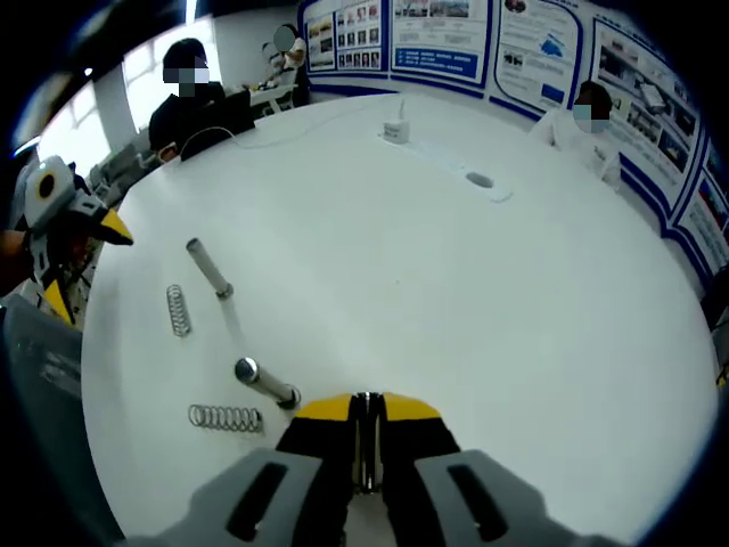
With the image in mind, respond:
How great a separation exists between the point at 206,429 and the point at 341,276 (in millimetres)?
157

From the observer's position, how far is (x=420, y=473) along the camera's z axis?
0.155ft

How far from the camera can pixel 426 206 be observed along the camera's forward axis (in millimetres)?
247

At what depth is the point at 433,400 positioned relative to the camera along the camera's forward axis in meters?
0.13

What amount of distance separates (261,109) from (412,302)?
227.8 centimetres

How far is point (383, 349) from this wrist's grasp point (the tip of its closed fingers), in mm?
32

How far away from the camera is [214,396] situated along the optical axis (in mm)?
127

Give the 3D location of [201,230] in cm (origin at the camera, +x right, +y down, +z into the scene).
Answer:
(-20.3, -6.1, 23.4)

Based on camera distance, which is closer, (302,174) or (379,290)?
(379,290)

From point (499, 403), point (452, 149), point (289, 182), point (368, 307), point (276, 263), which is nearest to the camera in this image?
point (499, 403)

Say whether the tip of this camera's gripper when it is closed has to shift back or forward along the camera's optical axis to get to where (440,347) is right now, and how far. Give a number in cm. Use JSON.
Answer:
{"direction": "forward", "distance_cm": 2.6}

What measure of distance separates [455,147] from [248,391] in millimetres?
465

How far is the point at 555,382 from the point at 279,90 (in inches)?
92.31

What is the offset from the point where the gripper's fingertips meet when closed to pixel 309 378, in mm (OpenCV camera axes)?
(-41, 0, 14)

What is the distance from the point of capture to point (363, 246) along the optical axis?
209 millimetres

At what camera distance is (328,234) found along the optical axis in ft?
0.72

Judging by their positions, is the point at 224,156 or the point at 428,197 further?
the point at 224,156

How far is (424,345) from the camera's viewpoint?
15.3cm

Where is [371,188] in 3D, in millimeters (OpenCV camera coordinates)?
(4, -110, 269)

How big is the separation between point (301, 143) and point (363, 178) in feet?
0.66

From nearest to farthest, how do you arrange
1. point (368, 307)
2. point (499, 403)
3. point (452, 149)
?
1. point (499, 403)
2. point (368, 307)
3. point (452, 149)

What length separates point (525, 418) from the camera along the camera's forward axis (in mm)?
115

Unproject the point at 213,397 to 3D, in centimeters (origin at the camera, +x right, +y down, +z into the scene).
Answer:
(-10.7, 8.0, 12.6)

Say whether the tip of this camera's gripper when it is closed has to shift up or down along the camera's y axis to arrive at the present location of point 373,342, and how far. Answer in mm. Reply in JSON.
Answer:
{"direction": "up", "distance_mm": 21}

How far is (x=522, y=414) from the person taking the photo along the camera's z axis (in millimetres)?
118

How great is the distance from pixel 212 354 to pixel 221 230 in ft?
0.49

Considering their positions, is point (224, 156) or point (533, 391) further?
point (224, 156)
